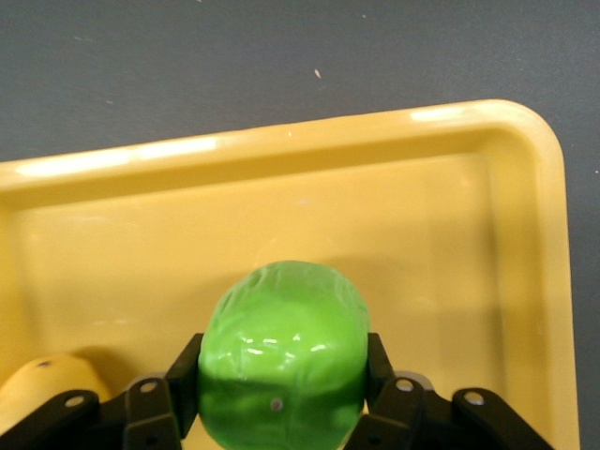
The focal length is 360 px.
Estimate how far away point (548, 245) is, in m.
0.187
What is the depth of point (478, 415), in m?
0.096
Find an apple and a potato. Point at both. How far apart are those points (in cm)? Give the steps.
Apple: pixel (284, 352), depth: about 12.3 cm
Potato: pixel (47, 384), depth: about 18.1 cm
Offset in the image plane: about 12.8 cm
Depth offset = 18.1 - 12.3 = 5.8 cm
Distance = sqrt(offset in the image plane^2 + depth offset^2) = sqrt(12.8^2 + 5.8^2) = 14.1 cm
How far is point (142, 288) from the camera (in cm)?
21.6
